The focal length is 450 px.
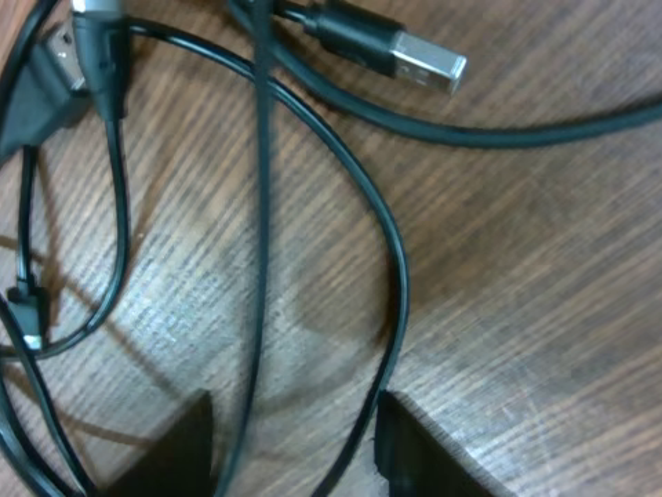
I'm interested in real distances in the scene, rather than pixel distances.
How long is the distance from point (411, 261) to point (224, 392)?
0.07m

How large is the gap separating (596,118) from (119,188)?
112mm

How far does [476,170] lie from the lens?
99mm

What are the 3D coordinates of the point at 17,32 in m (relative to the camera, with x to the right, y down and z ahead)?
(-0.083, -0.057, 0.112)

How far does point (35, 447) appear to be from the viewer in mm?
153

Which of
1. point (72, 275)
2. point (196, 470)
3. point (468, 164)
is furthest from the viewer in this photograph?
point (72, 275)

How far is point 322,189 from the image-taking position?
10.7 cm

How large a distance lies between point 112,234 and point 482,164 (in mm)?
99

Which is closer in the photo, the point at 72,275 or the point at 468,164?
the point at 468,164

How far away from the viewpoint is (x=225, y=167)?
0.362 ft

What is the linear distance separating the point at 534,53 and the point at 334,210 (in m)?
0.05

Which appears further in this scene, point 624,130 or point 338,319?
point 338,319

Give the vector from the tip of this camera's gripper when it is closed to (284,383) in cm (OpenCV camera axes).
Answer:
(-0.7, 0.3, 3.0)

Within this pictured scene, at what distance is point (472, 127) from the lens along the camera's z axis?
97mm

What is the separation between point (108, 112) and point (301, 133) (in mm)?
45

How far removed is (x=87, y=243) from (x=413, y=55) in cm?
10.2

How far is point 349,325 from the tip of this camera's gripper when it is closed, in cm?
2.8

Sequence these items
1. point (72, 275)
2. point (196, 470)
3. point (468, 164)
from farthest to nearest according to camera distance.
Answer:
point (72, 275) > point (468, 164) > point (196, 470)

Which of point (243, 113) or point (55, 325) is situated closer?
point (243, 113)

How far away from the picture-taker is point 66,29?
0.10 meters

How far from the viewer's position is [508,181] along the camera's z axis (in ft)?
0.32

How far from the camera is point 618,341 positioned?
10.3 cm

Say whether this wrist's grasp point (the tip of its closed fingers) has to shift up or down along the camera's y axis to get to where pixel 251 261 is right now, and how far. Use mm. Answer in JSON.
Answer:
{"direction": "up", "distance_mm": 31}

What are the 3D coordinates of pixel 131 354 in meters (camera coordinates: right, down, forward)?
(-0.061, 0.033, 0.134)

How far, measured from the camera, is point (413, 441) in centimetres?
7.3

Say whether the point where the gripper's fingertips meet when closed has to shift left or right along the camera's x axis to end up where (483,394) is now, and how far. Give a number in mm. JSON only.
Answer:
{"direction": "right", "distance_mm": 44}

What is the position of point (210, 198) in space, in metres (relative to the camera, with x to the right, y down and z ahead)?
(-0.031, -0.013, 0.114)
